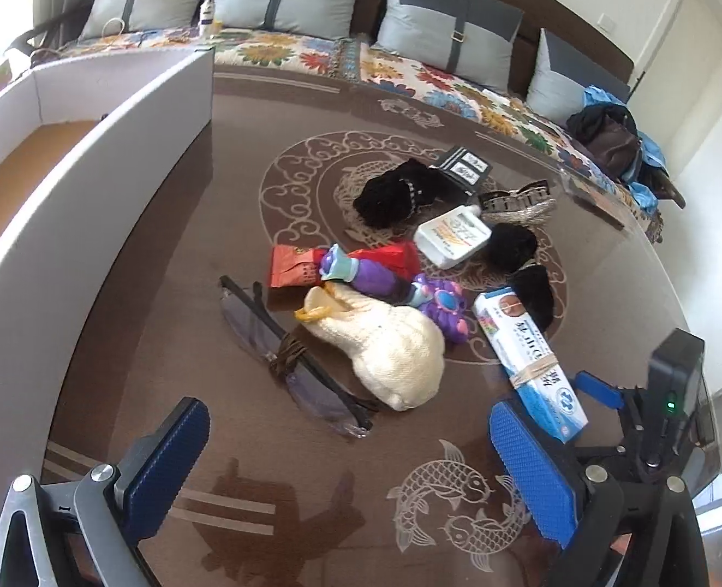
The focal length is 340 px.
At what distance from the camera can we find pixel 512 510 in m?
0.191

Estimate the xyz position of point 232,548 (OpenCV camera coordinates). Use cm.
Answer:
(-7.0, 14.2, 13.8)

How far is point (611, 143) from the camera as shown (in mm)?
976

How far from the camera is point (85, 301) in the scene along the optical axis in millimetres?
178

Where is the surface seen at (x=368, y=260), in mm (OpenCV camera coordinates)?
(5, -23, 232)

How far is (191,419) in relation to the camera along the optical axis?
9.4cm

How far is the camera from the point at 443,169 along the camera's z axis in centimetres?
34.9

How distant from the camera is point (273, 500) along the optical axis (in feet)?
0.533

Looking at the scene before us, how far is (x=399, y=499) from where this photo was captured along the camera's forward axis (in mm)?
181

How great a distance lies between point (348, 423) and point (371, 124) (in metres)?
0.405

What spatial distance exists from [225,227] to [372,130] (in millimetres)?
273

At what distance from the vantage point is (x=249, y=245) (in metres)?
0.260

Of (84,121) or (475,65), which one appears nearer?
(84,121)

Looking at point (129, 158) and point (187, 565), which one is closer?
point (187, 565)

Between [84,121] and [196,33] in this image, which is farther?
[196,33]

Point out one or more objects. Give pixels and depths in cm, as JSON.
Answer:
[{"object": "cream knit pouch", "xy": [393, 346], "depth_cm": 19.3}, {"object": "white-walled box", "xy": [82, 188], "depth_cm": 14.9}, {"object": "purple toy", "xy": [410, 294], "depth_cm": 24.0}, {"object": "table", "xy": [301, 553], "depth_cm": 14.7}]

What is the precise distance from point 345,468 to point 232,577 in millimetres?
99

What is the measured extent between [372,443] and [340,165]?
0.288 meters
